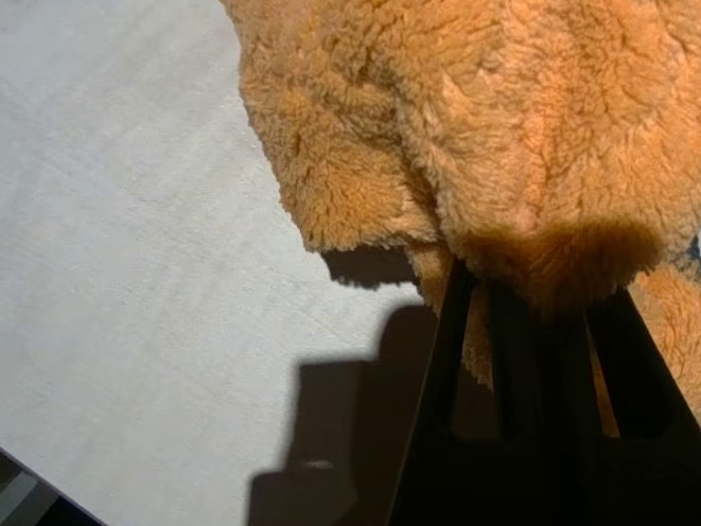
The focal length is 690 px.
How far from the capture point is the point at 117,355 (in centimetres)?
18.8

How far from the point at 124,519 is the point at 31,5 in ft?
0.45

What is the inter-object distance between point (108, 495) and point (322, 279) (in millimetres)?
76

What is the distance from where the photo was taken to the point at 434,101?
0.10 metres

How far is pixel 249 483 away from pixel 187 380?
0.03m

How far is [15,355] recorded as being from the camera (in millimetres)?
191

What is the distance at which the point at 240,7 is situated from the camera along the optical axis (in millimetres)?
155

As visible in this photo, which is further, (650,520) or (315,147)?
(315,147)

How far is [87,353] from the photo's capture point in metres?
0.19

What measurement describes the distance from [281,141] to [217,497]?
9.8 centimetres

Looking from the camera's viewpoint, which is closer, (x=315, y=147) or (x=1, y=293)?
(x=315, y=147)

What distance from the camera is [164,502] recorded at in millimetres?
183

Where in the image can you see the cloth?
(539, 75)

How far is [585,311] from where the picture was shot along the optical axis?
9.7 cm

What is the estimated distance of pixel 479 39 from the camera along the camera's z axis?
9.4cm

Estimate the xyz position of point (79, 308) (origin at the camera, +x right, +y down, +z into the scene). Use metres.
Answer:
(-0.068, 0.012, 0.190)

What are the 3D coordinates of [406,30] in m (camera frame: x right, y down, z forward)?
(0.008, -0.034, 0.101)

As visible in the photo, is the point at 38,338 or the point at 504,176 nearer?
the point at 504,176
